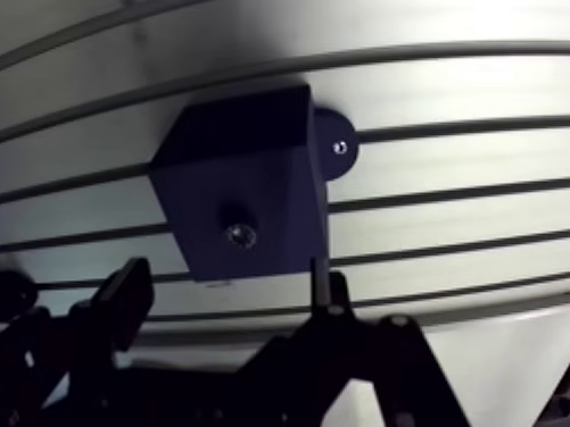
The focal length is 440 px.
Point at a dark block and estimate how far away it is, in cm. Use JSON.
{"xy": [237, 181], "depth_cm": 19.1}
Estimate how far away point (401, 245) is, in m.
0.309
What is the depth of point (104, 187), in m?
0.280
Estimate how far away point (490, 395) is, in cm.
43.7
